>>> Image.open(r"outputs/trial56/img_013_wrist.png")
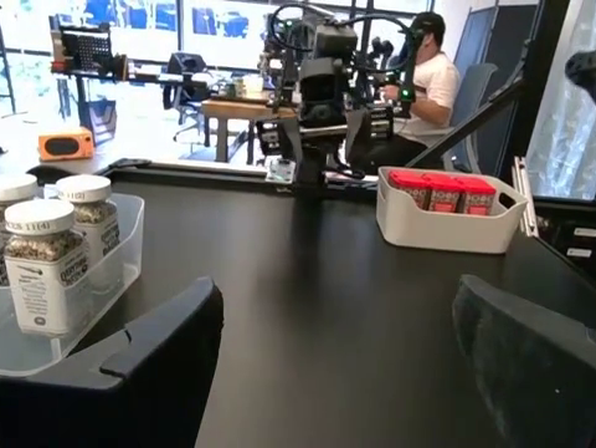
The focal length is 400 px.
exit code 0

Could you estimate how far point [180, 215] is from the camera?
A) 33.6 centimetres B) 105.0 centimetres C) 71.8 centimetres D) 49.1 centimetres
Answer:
D
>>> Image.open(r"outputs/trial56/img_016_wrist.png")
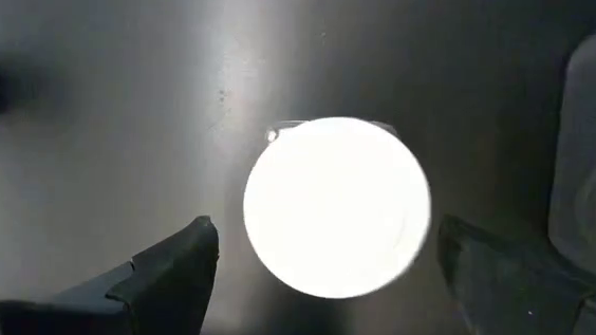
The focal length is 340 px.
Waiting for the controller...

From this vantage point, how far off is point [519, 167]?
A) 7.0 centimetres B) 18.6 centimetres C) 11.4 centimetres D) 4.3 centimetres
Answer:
B
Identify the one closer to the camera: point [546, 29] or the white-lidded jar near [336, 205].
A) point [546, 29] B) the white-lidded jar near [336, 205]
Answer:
B
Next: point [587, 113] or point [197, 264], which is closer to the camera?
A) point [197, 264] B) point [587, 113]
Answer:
A
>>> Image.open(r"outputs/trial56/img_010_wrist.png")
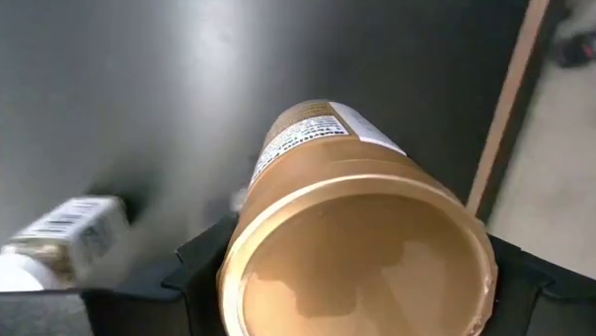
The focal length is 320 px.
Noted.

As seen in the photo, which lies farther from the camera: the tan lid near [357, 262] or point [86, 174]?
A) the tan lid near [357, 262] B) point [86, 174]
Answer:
B
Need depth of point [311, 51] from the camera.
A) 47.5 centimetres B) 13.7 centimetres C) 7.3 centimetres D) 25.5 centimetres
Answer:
D
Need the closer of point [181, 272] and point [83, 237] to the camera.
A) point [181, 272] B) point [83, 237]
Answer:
A
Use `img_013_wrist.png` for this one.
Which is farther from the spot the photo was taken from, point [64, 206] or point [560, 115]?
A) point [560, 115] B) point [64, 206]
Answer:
A
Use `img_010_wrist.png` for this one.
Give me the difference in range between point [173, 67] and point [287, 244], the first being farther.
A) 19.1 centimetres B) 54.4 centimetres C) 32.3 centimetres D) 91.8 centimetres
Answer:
A
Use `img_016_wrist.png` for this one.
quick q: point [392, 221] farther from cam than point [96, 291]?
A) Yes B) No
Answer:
A
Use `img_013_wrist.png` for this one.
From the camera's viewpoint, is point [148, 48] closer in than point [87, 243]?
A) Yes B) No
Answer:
B
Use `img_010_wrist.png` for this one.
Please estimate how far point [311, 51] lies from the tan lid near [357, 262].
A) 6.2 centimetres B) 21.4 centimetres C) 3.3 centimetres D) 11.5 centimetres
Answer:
B
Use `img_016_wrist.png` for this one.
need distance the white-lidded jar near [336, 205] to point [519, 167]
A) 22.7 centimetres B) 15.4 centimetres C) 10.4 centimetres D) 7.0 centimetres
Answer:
B
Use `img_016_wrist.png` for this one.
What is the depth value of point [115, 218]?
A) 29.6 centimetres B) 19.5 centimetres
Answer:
B
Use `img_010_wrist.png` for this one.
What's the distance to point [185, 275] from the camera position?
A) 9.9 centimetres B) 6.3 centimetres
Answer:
B
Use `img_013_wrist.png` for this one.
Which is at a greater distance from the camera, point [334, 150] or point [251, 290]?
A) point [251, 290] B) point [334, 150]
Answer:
B
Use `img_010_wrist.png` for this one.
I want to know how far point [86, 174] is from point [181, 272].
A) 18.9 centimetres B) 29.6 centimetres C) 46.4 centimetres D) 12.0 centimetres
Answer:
B
